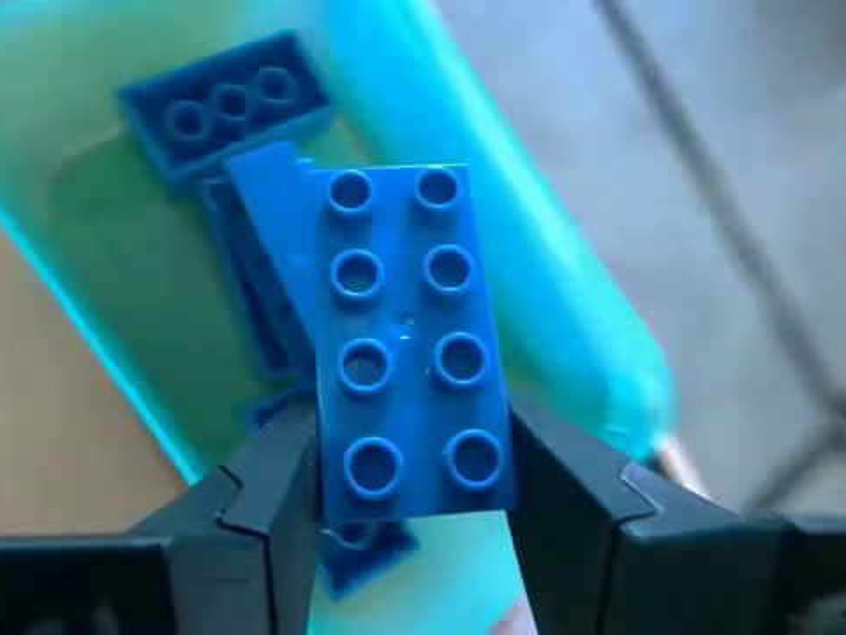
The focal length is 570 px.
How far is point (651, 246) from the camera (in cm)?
134.9
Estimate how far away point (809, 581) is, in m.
0.038
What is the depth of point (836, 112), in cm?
167.8
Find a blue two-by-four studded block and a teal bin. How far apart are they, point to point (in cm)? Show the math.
Blue two-by-four studded block: pixel (365, 230), depth: about 9.9 cm
Teal bin: pixel (23, 67), depth: about 14.6 cm
Gap in the image plane: about 10.1 cm
Depth gap = 14.6 - 9.9 = 4.7 cm
Straight-line distance = sqrt(gap in the image plane^2 + depth gap^2) = sqrt(10.1^2 + 4.7^2) = 11.1 cm
